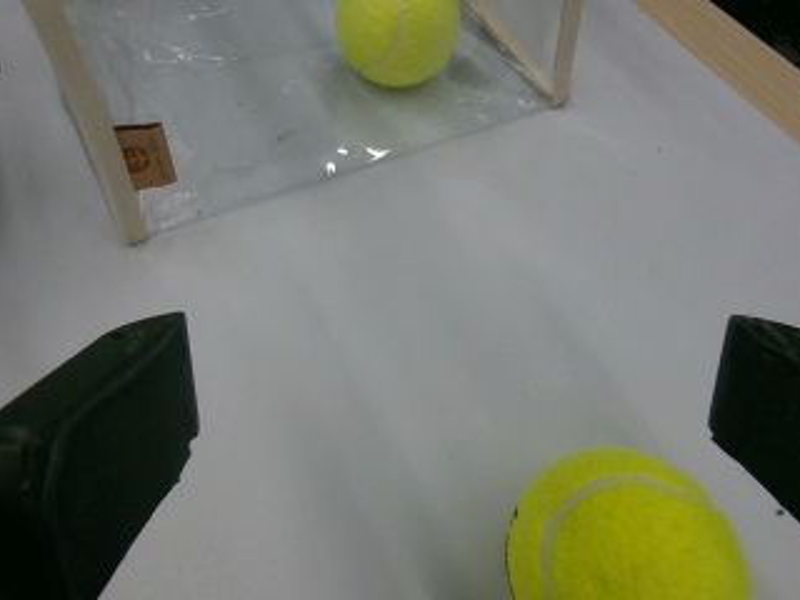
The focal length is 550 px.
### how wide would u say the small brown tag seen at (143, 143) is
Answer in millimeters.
15

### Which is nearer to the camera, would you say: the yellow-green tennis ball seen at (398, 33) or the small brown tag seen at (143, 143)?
small brown tag

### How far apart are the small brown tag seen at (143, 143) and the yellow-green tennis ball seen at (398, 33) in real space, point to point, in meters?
0.137

